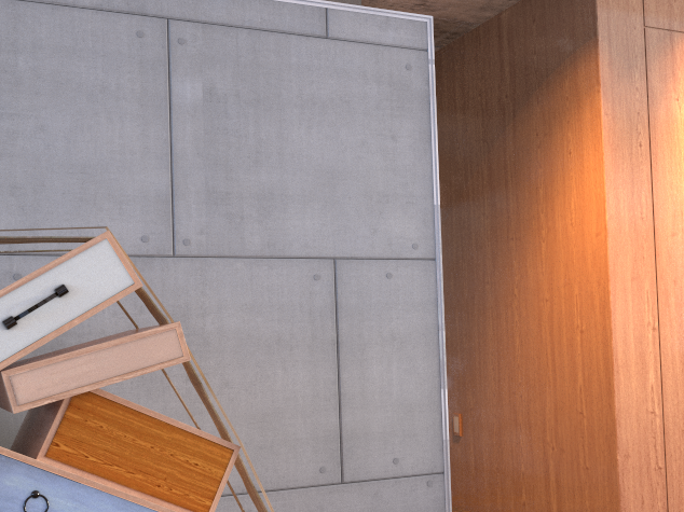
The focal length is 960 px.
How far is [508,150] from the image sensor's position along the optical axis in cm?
474

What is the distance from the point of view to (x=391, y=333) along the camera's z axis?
3031 millimetres

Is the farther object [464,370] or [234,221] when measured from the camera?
[464,370]

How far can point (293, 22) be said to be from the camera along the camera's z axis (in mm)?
3011

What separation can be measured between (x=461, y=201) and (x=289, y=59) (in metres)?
2.33

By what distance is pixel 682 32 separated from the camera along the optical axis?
4.33 m

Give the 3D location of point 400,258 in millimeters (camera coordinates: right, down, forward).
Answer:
(190, 7, 3076)

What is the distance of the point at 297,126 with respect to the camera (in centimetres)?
298

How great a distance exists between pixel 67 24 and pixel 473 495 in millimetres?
3298

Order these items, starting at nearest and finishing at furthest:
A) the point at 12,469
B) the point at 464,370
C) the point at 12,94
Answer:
the point at 12,469 → the point at 12,94 → the point at 464,370

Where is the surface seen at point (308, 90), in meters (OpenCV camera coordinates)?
(-0.10, -0.51, 3.01)

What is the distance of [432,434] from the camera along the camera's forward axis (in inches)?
120

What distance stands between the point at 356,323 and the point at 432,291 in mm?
292

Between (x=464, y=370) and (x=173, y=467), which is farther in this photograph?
(x=464, y=370)

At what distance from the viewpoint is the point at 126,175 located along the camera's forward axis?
2753mm

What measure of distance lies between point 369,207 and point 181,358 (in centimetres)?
121

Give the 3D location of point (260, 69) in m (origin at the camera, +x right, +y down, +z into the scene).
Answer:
(-0.25, -0.56, 2.95)

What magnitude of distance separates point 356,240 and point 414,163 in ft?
1.11

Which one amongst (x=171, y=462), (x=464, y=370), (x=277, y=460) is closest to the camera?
(x=171, y=462)

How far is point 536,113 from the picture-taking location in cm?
453

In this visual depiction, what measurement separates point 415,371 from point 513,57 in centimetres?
223

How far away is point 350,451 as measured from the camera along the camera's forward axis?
9.62ft

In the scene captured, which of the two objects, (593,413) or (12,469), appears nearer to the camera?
(12,469)
